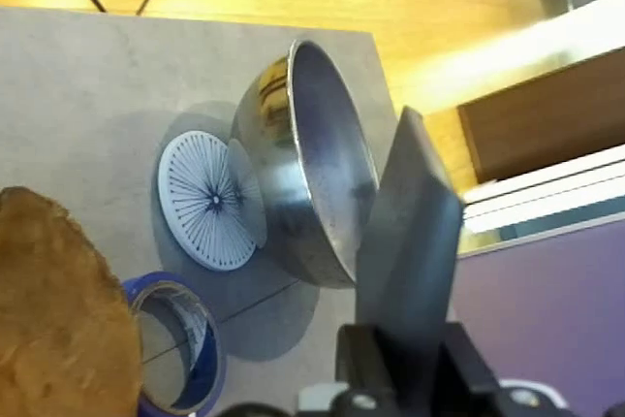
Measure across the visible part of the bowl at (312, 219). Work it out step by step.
Actual size ≈ 16.1 cm
Edges: (275, 61), (331, 287)
Size in the image = √((331 − 275)² + (287 − 61)²) = 233 px
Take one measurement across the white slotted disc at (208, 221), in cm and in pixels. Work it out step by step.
Actual size ≈ 10.0 cm
Edges: (180, 135), (224, 270)
Size in the image = √((224 − 180)² + (270 − 135)²) = 142 px
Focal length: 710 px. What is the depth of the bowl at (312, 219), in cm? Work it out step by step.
Distance = focal length × actual size ÷ size in the image = 710 × 16.1 ÷ 233 = 49.1 cm
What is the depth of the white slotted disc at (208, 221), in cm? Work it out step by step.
Distance = focal length × actual size ÷ size in the image = 710 × 10.0 ÷ 142 = 50.0 cm
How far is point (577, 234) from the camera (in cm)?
152.6
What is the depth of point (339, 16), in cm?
251.3
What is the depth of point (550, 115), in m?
3.147
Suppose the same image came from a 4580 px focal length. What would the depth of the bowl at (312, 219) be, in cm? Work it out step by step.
Distance = focal length × actual size ÷ size in the image = 4580 × 16.1 ÷ 233 = 316.5 cm
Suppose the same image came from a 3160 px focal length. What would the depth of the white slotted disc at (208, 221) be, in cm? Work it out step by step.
Distance = focal length × actual size ÷ size in the image = 3160 × 10.0 ÷ 142 = 222.5 cm
